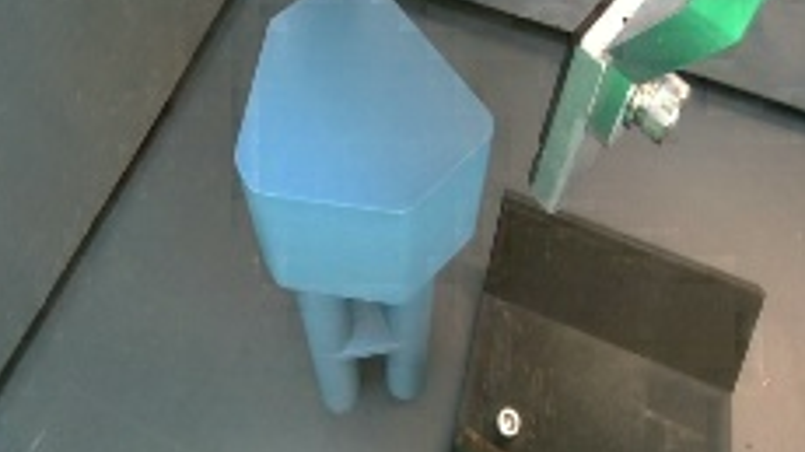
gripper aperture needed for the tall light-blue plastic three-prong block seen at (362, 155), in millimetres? 67
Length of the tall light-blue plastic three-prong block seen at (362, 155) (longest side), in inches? 4.6
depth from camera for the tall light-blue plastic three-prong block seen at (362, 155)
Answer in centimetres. 13.9
